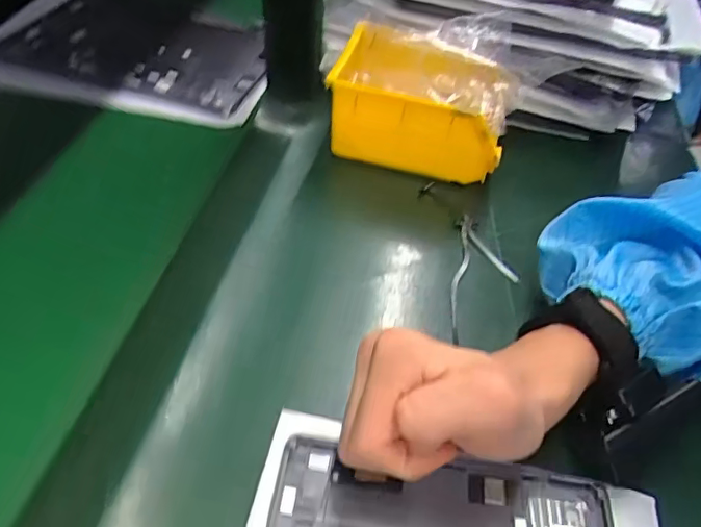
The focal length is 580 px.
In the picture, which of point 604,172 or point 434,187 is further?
point 604,172

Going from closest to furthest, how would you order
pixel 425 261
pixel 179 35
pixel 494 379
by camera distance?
pixel 494 379
pixel 425 261
pixel 179 35

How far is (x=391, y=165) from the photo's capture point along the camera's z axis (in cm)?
47.2

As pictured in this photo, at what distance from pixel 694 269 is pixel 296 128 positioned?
0.312 m

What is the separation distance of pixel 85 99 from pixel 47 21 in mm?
120

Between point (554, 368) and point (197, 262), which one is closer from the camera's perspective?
point (554, 368)

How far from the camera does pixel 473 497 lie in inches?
11.65

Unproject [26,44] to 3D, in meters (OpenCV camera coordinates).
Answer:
(-0.311, -0.210, 0.562)

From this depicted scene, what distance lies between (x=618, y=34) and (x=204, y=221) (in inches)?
14.59

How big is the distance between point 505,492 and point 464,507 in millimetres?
25

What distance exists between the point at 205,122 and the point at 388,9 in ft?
0.607

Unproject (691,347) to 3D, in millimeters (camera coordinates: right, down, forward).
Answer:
(188, 46, 324)

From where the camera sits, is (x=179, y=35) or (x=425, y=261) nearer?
(x=425, y=261)

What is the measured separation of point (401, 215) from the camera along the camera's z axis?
17.99 inches

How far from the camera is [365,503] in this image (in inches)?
11.45

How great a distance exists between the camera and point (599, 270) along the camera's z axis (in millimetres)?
340

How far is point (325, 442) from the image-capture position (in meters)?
0.308

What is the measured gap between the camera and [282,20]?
0.633 metres

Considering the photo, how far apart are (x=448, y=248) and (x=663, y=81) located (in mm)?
241

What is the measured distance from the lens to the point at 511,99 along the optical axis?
1.572ft

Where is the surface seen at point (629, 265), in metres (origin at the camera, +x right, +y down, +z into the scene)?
(0.162, 0.001, 0.339)

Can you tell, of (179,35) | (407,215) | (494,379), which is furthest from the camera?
(179,35)

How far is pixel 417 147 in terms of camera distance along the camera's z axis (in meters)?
0.450
